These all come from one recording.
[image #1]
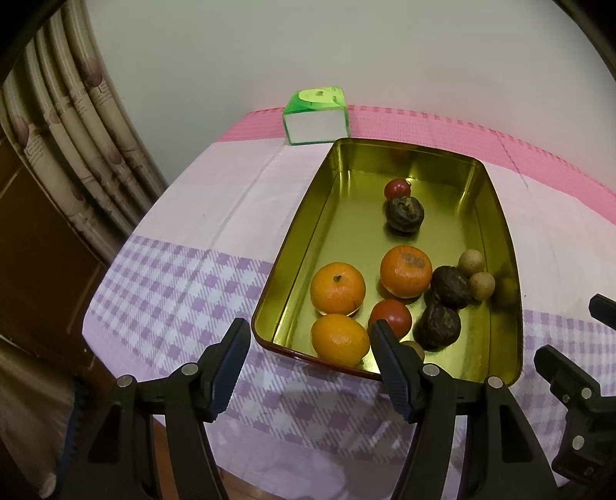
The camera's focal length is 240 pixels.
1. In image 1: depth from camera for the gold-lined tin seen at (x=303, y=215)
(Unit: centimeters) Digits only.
19.4
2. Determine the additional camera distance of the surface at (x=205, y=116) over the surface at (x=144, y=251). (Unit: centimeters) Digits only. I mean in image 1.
27.8
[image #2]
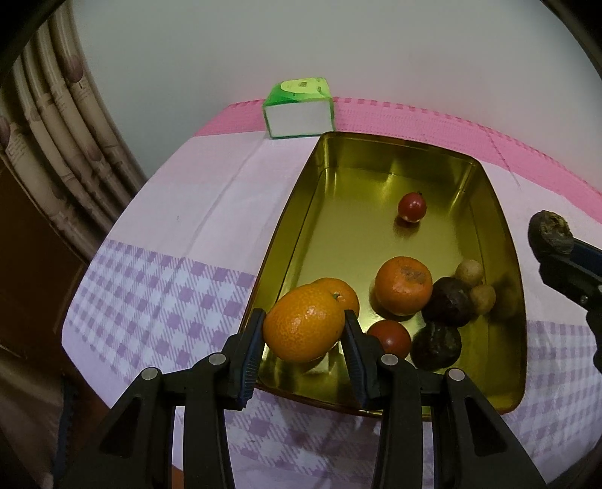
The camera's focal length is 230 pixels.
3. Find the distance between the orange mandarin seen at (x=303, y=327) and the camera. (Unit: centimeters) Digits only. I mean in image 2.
9.5
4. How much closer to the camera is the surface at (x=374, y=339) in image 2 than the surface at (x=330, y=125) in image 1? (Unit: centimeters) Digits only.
22.3
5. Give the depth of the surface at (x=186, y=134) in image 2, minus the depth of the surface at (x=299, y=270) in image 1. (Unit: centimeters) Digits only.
35.9
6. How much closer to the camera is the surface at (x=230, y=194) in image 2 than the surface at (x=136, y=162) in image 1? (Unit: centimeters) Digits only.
43.4
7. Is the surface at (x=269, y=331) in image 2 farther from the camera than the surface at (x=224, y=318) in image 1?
no
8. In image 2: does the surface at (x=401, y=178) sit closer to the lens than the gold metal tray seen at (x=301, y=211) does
no
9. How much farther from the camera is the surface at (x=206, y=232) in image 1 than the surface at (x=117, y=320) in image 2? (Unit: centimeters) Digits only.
8.4
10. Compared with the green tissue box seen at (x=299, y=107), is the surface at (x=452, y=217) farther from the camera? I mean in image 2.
no
